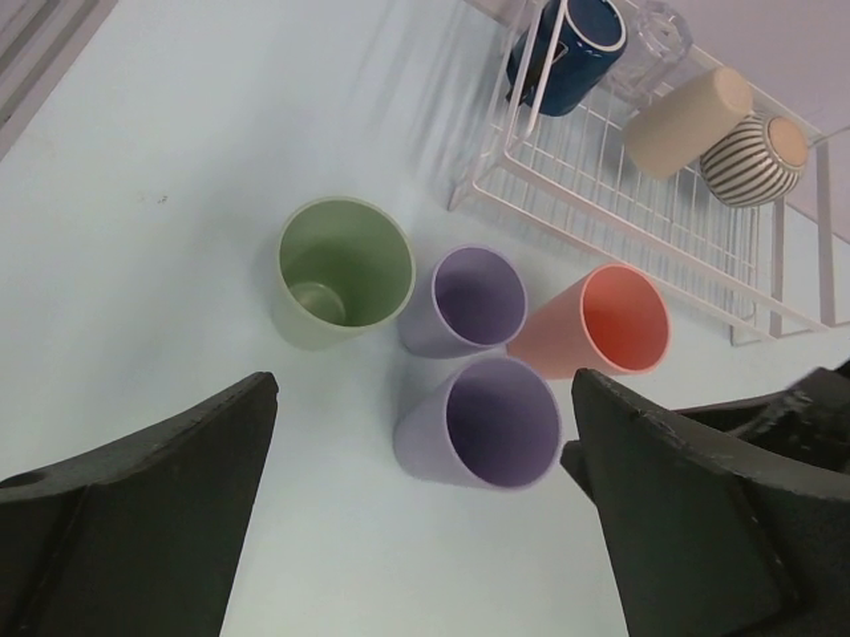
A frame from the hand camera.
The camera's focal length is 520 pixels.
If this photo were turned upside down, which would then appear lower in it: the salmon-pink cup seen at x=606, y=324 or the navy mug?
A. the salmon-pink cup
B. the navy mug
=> B.
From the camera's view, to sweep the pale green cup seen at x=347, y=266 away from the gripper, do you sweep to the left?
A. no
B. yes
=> B.
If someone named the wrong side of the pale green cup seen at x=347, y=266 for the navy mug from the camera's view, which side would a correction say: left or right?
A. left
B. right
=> B.
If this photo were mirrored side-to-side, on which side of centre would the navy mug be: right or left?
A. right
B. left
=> B.
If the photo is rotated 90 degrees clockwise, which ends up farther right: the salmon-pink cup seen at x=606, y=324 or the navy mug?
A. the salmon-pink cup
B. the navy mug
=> B.
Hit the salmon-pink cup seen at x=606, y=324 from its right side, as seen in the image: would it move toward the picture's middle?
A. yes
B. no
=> A.
